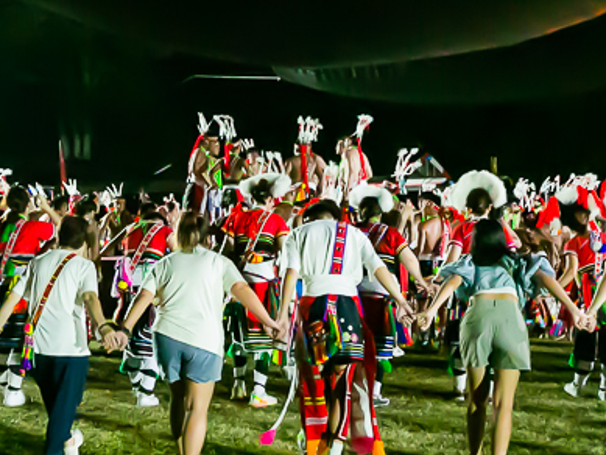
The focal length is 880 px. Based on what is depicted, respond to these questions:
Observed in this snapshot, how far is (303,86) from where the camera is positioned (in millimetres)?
22502

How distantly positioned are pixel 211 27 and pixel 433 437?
496cm

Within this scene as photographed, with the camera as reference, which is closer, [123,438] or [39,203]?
[123,438]

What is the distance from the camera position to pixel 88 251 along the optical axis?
307 inches

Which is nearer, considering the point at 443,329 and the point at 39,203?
the point at 39,203

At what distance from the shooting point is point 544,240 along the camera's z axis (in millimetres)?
9635

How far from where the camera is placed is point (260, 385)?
7.80 metres

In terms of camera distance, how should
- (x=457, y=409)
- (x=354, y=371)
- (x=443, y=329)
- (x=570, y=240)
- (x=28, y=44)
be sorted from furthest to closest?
1. (x=28, y=44)
2. (x=443, y=329)
3. (x=570, y=240)
4. (x=457, y=409)
5. (x=354, y=371)

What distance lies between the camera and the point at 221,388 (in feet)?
27.7

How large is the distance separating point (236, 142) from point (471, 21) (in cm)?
286

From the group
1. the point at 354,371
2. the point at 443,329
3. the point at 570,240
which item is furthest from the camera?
the point at 443,329

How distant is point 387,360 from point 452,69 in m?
13.6

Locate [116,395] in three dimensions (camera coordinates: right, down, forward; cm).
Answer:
(-169, 149, 800)

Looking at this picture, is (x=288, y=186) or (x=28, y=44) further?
(x=28, y=44)

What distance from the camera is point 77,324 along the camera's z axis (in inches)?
214

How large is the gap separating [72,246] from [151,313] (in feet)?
9.96

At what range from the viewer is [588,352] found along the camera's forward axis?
27.7 ft

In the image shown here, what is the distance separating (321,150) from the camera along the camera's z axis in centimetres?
2273

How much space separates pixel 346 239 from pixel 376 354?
4.24ft

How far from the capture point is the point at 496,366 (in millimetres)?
5450

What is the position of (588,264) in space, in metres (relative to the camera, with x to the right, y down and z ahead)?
(2.74, 0.33, 8.85)

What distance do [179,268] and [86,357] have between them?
86 centimetres

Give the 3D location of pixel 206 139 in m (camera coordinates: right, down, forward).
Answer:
(-0.94, -0.86, 8.46)
